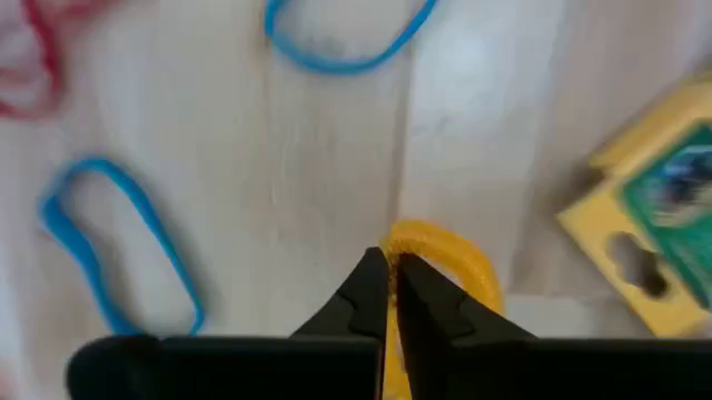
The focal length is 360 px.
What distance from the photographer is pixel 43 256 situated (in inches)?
5.22

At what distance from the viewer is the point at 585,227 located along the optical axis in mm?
121

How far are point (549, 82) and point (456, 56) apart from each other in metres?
0.03

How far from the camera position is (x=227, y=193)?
0.13 metres

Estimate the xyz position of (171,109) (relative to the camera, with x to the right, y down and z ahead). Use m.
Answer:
(-0.061, -0.031, 0.119)

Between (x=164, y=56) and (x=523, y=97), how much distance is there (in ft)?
0.39

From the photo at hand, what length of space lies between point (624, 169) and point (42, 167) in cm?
19.4

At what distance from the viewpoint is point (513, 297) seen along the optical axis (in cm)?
13.8

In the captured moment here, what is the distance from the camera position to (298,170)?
0.12 metres

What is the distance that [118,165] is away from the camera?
0.12 m

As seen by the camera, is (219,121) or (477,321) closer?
(477,321)

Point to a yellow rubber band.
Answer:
(441, 253)

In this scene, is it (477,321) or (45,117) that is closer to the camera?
(477,321)

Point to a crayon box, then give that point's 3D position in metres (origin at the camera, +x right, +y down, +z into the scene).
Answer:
[656, 221], at (0.100, 0.006, 0.119)

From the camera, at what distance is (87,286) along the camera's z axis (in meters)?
0.14

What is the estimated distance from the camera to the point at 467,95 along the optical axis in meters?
0.12

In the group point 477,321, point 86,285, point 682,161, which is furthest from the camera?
point 86,285

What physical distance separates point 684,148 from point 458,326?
0.11 meters

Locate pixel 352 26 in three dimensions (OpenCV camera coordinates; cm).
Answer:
(-0.1, -5.5, 11.3)
